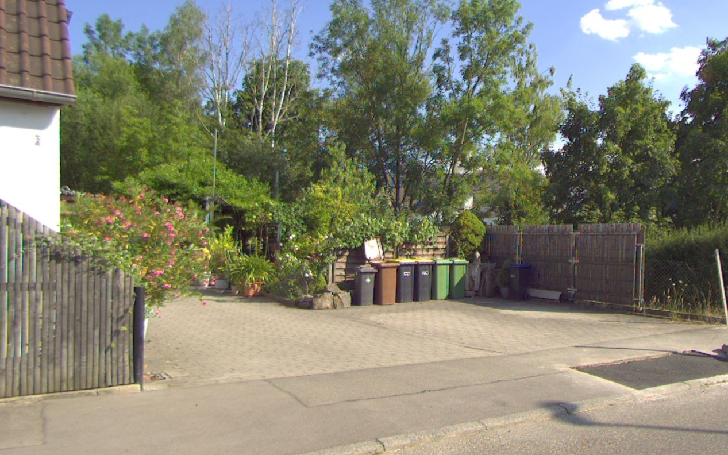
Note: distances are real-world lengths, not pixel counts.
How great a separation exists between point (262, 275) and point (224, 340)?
250 inches

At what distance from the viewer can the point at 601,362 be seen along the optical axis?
23.3 feet

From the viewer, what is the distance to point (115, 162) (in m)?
43.4

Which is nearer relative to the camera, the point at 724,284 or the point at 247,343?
the point at 247,343

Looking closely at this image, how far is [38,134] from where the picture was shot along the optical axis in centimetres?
688

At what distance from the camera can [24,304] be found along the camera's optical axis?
516 centimetres

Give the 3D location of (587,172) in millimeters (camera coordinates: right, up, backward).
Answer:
(8408, 2001, -20599)

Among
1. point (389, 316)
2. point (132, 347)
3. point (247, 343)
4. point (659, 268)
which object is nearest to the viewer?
point (132, 347)

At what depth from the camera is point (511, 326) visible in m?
10.2

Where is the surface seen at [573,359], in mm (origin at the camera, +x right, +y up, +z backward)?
(2807, -1699, -7264)

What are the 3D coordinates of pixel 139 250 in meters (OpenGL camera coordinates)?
(-2.85, -0.29, -7.60)

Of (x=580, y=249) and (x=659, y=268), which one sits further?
(x=659, y=268)

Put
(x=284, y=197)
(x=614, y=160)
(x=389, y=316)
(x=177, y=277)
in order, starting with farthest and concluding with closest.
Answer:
(x=284, y=197) → (x=614, y=160) → (x=389, y=316) → (x=177, y=277)

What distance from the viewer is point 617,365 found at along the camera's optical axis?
6967mm

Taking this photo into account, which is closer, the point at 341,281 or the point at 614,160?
the point at 341,281

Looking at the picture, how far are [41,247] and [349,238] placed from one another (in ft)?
30.9

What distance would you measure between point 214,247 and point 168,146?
23433mm

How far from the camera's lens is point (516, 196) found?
1456 inches

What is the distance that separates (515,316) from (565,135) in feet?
41.0

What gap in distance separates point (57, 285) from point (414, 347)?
4.77 meters

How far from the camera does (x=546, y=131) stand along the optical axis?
34624mm

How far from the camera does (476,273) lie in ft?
52.2

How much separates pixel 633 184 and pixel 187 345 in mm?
20040
